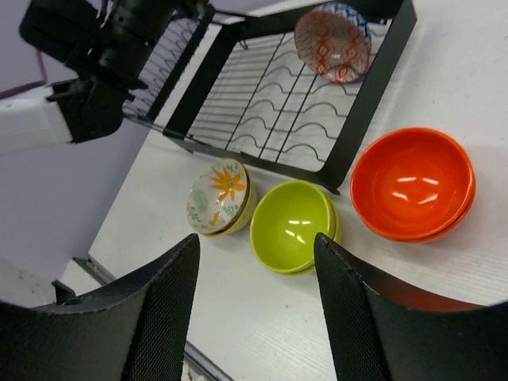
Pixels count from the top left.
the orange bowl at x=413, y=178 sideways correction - Right: 16.2 cm
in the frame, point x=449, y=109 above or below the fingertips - Above
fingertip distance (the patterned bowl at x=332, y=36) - 41.6 cm
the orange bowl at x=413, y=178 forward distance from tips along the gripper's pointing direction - 14.0 cm
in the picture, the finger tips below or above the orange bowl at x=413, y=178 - Below
